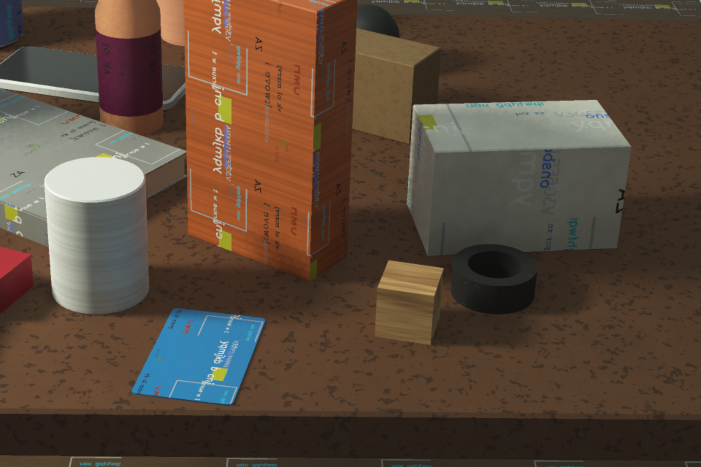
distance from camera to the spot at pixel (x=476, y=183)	877 millimeters
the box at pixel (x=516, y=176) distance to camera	878 millimeters
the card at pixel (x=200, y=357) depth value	789 millimeters
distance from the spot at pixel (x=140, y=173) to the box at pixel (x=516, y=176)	226 millimeters
